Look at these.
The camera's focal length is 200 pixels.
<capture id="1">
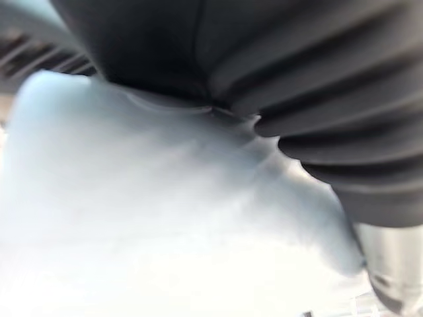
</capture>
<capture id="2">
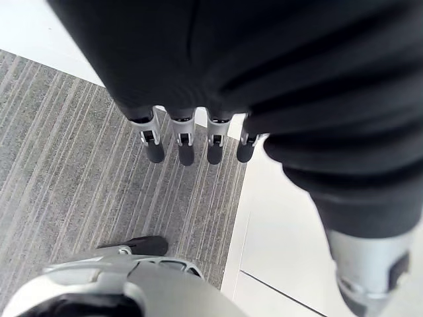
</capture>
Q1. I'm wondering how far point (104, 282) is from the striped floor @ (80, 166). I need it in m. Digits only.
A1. 0.505

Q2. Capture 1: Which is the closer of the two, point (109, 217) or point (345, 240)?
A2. point (109, 217)

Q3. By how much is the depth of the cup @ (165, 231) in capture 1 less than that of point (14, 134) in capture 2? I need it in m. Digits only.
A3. 0.380

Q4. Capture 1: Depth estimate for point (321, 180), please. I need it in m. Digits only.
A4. 0.083

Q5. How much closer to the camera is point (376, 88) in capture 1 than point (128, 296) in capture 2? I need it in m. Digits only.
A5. 0.049

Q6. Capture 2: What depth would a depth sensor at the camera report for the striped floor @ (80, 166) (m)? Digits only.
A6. 0.513

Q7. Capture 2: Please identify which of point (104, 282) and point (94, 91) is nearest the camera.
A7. point (104, 282)

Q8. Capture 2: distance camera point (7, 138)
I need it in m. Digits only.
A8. 0.470

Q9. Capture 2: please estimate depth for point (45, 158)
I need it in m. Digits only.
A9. 0.490

